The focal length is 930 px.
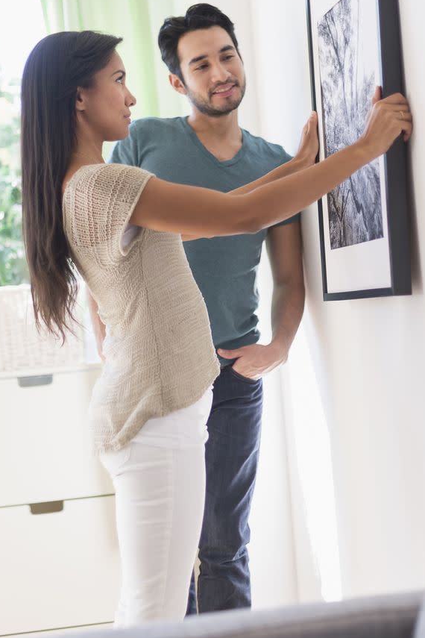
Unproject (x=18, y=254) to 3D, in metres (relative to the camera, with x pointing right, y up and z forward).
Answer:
(-0.63, 0.21, 3.03)

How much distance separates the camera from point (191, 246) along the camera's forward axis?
2082 mm

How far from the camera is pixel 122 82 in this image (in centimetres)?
168

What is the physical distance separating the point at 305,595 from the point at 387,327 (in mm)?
1111

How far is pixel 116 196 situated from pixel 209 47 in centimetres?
74

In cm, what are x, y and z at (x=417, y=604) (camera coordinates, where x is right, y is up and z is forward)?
(21, -29, 93)

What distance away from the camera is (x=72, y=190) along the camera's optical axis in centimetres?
152

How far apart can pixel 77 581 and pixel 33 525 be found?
0.22 meters

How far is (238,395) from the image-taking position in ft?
6.92

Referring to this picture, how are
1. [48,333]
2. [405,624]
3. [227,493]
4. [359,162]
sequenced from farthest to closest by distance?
1. [48,333]
2. [227,493]
3. [359,162]
4. [405,624]

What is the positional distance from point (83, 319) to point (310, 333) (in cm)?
91

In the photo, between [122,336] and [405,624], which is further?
[122,336]

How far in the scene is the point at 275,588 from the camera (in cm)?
257

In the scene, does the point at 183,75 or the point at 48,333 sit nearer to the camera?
the point at 183,75

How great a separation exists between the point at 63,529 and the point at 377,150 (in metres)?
1.70

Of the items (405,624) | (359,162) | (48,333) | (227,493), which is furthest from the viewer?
(48,333)

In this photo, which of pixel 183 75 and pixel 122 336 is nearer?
pixel 122 336

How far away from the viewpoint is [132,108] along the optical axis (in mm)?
2770

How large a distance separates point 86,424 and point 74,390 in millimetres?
105

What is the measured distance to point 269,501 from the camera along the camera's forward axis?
255cm

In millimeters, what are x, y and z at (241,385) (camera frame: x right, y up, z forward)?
(65, -150, 2107)

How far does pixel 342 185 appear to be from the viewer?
5.76 ft

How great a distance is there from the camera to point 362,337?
1788mm
